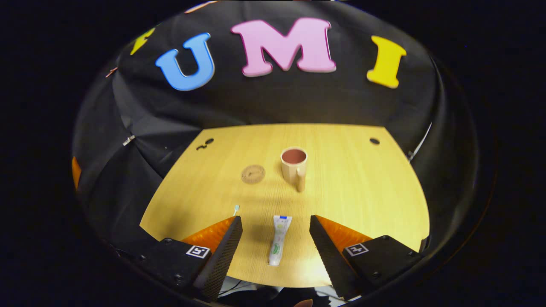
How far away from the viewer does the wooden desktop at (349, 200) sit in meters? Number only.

0.343

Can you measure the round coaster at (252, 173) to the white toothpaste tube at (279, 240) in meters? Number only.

0.284

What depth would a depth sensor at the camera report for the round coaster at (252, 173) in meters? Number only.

0.497

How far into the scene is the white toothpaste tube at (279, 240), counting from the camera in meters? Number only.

0.283

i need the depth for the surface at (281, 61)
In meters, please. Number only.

0.395

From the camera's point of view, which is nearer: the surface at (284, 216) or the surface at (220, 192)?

surface at (284, 216)

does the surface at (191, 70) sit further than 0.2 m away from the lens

Yes.

